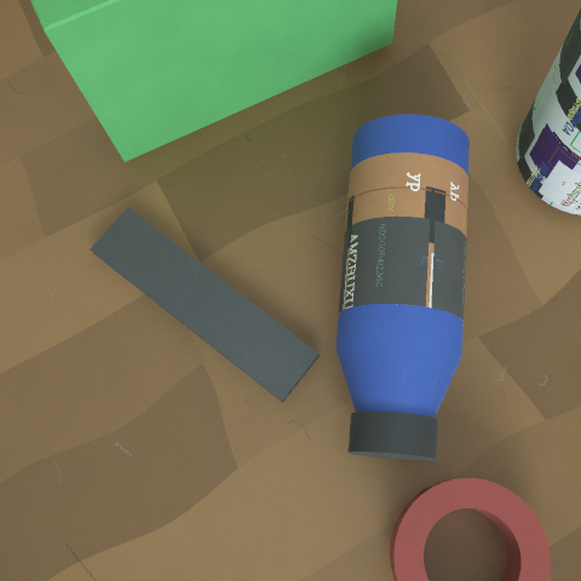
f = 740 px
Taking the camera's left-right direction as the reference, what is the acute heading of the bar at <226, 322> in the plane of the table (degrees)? 39°
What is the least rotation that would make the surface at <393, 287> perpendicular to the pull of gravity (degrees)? 11°
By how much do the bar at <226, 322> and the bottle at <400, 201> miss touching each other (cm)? 1.1 cm
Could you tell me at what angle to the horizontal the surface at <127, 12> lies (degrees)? 90°
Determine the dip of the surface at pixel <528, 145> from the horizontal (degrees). 90°
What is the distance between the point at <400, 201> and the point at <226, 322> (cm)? 8.1 cm
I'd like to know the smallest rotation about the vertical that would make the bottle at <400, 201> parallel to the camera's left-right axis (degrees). 84°
